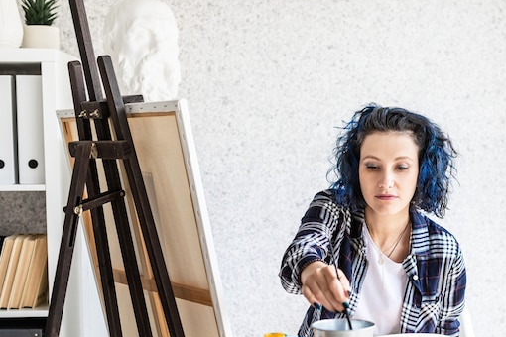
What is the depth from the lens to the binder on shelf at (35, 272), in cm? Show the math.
Opposite edges: (45, 236), (27, 308)
True size across the line of sight ≈ 22.8 cm
Size in the image = √((45 − 27)² + (308 − 236)²) = 74 px
Focal length ≈ 760 px
Distance from the camera = focal length × true size ÷ size in the image = 760 × 22.8 ÷ 74 = 234.2 cm
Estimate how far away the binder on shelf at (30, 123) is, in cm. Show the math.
Opposite edges: (28, 75), (31, 184)
True size across the line of sight ≈ 33.4 cm
Size in the image = √((31 − 28)² + (184 − 75)²) = 109 px
Distance from the camera = focal length × true size ÷ size in the image = 760 × 33.4 ÷ 109 = 232.9 cm
